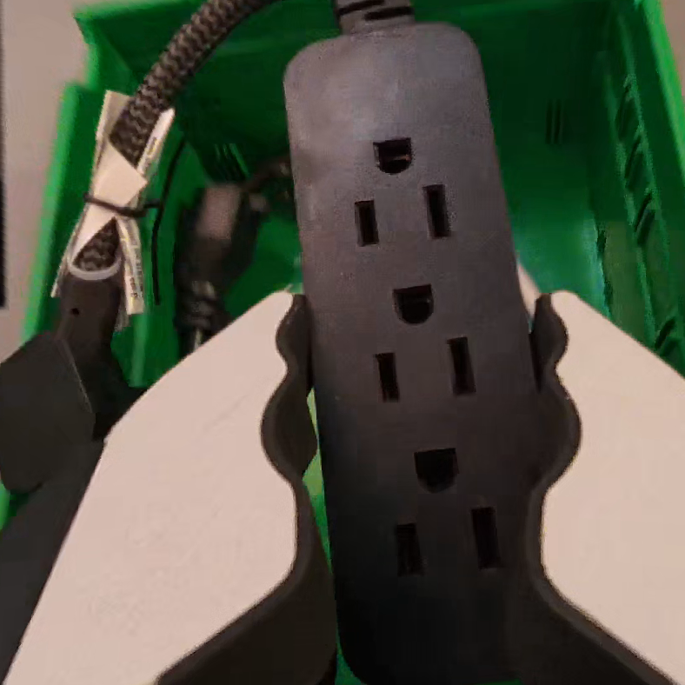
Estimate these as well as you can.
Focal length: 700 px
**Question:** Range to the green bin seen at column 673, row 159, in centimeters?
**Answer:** Close to 21.0 centimeters.

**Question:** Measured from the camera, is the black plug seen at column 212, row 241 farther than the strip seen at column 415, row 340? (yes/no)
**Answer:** Yes.

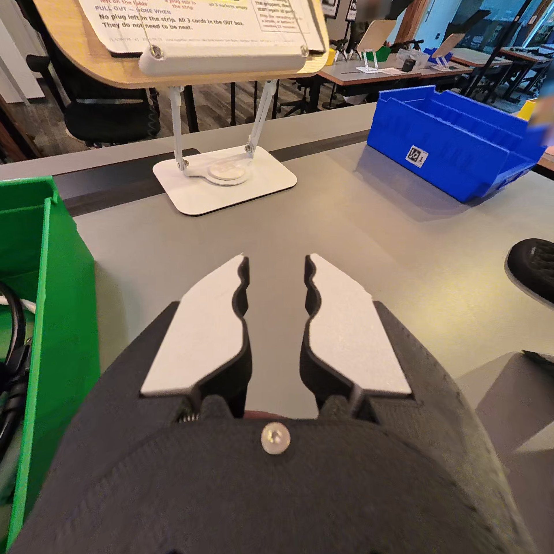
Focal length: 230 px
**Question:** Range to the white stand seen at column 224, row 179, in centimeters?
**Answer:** Close to 41.8 centimeters.

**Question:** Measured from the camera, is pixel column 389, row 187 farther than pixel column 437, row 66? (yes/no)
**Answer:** No.

